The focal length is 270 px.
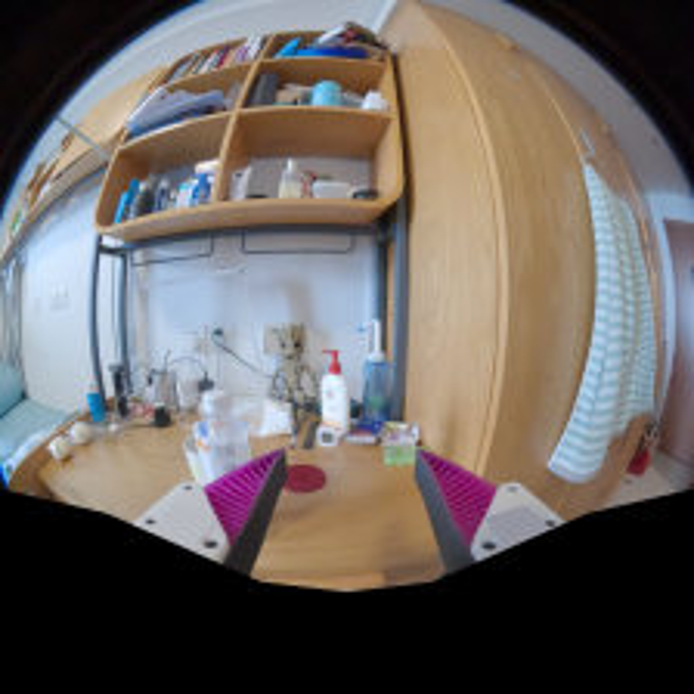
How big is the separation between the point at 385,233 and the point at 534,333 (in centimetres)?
47.9

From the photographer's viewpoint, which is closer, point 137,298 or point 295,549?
point 295,549

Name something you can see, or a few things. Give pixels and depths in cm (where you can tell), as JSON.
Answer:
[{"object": "clear bottle", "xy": [212, 419]}, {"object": "wooden desk", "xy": [336, 534], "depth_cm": 30.4}, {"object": "small green-lidded tub", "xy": [398, 447], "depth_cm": 53.5}, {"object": "red cap", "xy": [333, 360], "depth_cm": 59.8}]

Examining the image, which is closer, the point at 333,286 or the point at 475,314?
the point at 475,314

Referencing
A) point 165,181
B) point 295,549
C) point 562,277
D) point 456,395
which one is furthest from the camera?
point 165,181

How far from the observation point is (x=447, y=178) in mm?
393

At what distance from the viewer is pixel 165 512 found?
0.208 ft

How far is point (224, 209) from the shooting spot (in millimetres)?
480

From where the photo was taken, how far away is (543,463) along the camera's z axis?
36.7 cm

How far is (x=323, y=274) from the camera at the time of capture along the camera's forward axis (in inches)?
30.93

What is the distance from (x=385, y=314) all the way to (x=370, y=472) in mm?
461

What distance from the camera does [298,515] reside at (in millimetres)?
339

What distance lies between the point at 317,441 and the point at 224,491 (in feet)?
1.682

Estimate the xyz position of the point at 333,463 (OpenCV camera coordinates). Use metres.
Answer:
(-0.031, 0.229, 0.493)

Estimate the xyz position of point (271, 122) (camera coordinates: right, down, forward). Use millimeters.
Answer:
(-201, -576, 491)

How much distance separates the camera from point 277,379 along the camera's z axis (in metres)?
0.721

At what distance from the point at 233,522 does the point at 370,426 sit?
55.5 centimetres

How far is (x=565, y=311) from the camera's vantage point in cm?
31.6
